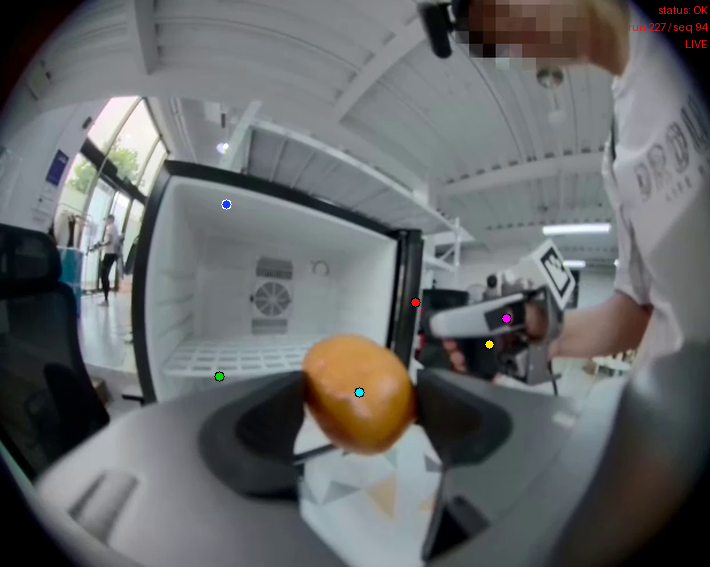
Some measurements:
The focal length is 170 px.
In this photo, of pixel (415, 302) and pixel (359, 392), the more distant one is pixel (415, 302).
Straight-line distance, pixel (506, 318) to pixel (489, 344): 40 mm.
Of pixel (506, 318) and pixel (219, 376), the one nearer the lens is pixel (506, 318).
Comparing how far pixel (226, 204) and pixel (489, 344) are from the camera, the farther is pixel (226, 204).
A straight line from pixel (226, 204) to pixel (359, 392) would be 272 mm long.
